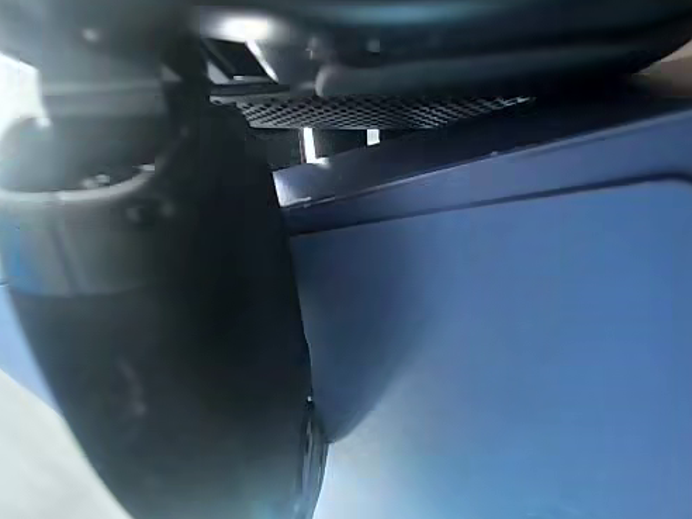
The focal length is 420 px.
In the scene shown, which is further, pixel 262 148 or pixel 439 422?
pixel 439 422

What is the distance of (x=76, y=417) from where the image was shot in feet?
0.226

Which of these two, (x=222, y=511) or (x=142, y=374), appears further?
(x=222, y=511)

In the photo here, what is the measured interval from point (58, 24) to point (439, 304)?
0.062m

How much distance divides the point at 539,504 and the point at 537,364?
0.135 ft

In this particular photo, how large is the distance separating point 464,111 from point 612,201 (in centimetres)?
3.1

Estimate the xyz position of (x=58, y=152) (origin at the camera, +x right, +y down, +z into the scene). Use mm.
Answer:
(-34, -13, 53)

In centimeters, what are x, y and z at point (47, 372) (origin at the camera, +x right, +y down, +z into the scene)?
(-4.2, 1.6, 6.5)

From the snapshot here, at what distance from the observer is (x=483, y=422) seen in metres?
0.083

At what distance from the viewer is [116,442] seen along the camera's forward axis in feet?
0.235

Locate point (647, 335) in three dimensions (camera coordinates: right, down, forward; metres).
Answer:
(0.046, 0.012, 0.061)

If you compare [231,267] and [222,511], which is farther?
[222,511]

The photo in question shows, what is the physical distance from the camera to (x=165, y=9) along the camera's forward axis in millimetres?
48

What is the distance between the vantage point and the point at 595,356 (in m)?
0.065

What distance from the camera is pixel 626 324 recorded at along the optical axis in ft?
0.200

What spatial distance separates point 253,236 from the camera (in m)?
0.066

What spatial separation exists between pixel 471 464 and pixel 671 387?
0.044 meters

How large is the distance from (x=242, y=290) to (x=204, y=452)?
0.031 metres

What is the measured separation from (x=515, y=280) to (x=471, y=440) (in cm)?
4.2

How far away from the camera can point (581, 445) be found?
76 mm

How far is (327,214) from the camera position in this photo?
0.071m
